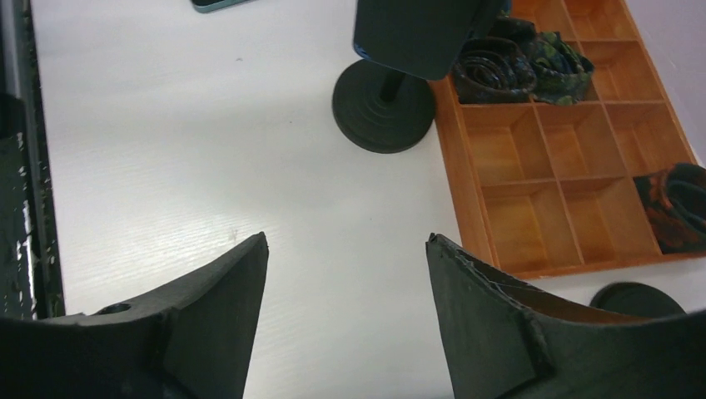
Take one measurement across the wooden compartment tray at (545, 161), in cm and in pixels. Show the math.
Physical size ~ 26.7 cm
Opposite edges: (442, 150), (676, 120)
Apparent size = sqrt((676 - 442)**2 + (150 - 120)**2) = 236 px
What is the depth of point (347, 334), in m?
0.320
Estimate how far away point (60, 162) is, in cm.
33.2
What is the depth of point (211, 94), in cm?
37.5
